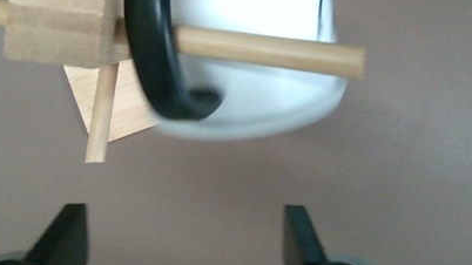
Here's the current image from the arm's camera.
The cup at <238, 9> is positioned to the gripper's right.
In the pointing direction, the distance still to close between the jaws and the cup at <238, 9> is 0.01 m.
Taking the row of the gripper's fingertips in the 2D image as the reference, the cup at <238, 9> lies above it.
